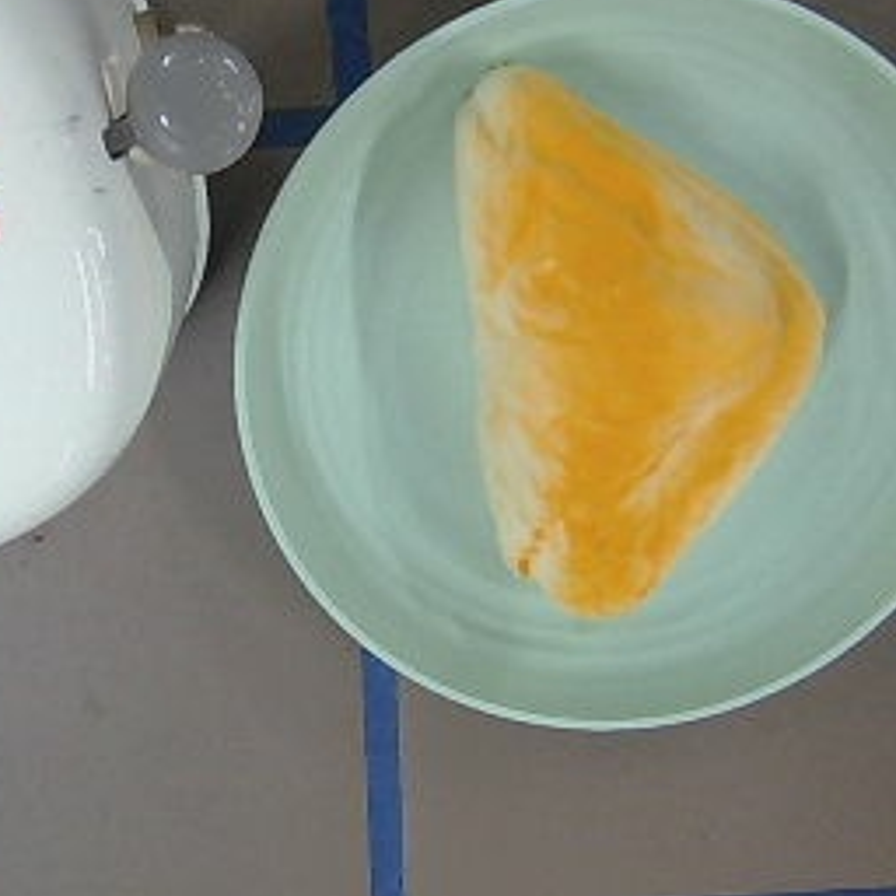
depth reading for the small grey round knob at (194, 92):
11.0 inches
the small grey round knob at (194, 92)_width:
0.9 inches
